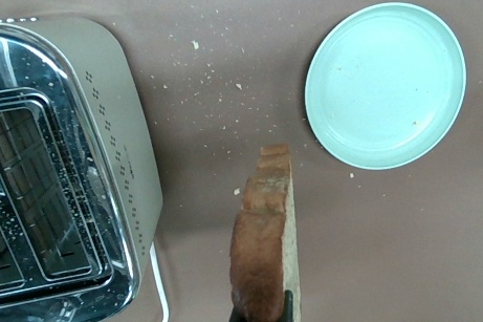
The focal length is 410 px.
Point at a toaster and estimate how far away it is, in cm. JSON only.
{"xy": [41, 170], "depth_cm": 33.7}
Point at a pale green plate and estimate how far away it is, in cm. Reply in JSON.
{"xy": [386, 87], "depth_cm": 49.5}
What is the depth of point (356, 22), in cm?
45.2
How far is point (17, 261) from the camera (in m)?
0.311
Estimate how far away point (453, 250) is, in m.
0.608
